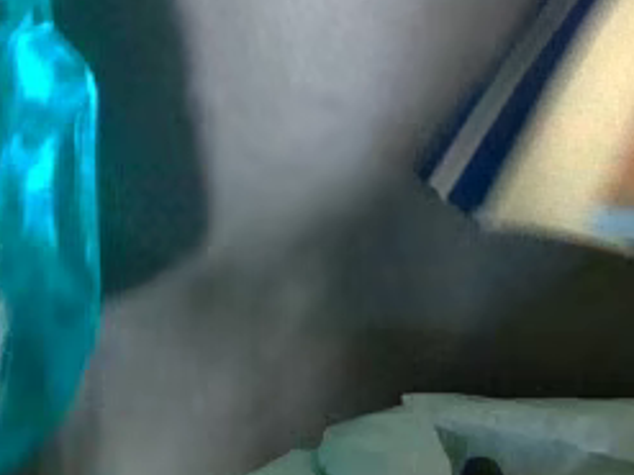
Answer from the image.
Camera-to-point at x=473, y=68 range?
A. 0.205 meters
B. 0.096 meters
B. 0.096 meters
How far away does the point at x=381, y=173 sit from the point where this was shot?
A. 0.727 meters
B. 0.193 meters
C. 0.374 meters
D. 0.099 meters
D. 0.099 meters
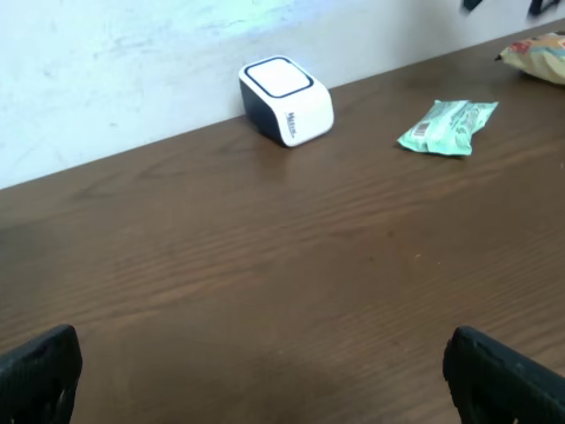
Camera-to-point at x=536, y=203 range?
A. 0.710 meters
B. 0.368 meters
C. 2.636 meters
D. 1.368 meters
B. 0.368 meters
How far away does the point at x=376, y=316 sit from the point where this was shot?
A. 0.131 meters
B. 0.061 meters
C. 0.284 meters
C. 0.284 meters
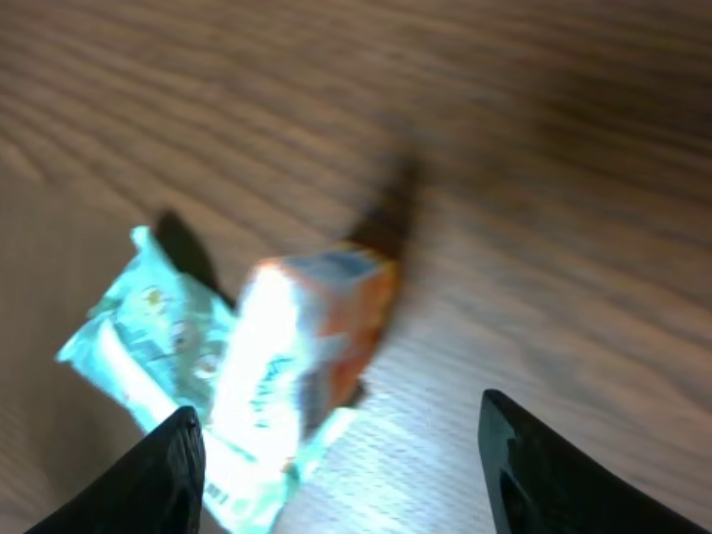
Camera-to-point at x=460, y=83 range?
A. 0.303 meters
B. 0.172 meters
B. 0.172 meters
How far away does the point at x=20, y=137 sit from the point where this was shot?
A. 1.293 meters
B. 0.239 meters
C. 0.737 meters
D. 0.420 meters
B. 0.239 meters
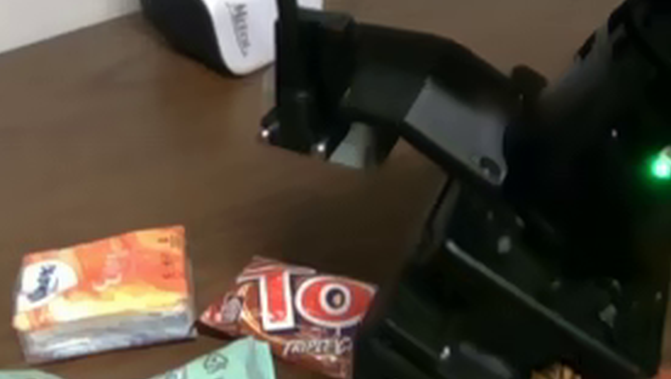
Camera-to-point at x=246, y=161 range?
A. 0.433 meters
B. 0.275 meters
A. 0.433 meters
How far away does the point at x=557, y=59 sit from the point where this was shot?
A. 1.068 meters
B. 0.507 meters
B. 0.507 meters
